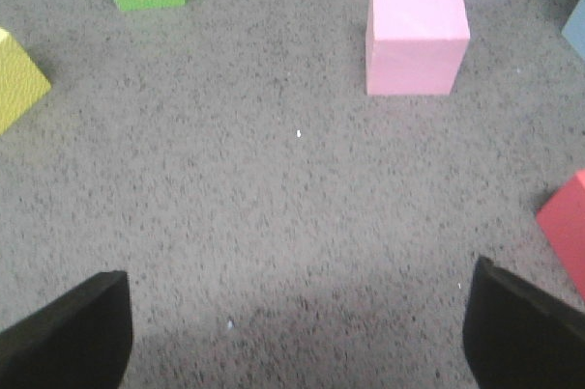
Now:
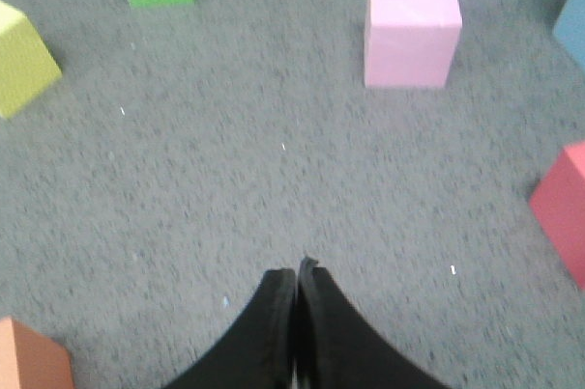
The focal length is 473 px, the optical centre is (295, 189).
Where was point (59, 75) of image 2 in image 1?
[49, 89]
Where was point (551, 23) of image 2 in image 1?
[561, 22]
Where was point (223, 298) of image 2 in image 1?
[228, 321]
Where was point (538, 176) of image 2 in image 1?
[545, 187]
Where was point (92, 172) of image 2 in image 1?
[89, 192]
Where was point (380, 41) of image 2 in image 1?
[383, 53]
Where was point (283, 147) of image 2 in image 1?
[284, 162]
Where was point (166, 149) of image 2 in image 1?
[164, 165]
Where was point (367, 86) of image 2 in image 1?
[370, 94]
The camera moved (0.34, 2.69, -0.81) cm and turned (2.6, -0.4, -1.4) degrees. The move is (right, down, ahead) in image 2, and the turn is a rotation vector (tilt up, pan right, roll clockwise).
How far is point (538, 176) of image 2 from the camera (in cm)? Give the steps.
Match in image 1: (545, 187)
Lens distortion: small
With the camera's turn undone = (545, 187) rotated by (-2.6, 0.4, 1.4) degrees = (549, 215)
Parallax in y = 215 - 176 = 39 px
Pixels from centre = 215 - 189 = 26 px
Depth = (focal length * move down - pixels from centre * move ahead) / parallax = (473 * 2.69 - 26 * (-0.81)) / 39 = (1272.37 - (-21.06)) / 39 = 1293.43 / 39 = 33.2 cm
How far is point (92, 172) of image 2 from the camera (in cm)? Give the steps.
Match in image 1: (89, 192)
Lens distortion: small
With the camera's turn undone = (89, 192) rotated by (-2.6, 0.4, 1.4) degrees = (92, 208)
Parallax in y = 208 - 172 = 36 px
Pixels from centre = 208 - 189 = 19 px
Depth = (focal length * move down - pixels from centre * move ahead) / parallax = (473 * 2.69 - 19 * (-0.81)) / 36 = (1272.37 - (-15.39)) / 36 = 1287.76 / 36 = 35.8 cm
